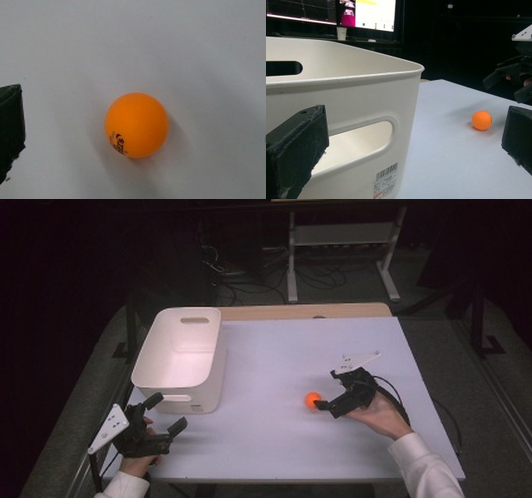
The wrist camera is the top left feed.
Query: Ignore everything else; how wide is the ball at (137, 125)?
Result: 1.5 in or so.
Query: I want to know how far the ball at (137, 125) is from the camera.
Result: Somewhere near 5.6 in.
